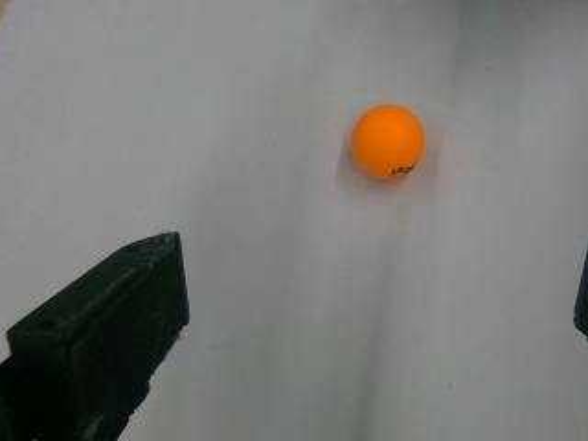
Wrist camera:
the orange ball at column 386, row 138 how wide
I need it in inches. ~1.5 in.
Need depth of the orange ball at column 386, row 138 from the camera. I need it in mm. ~203 mm.
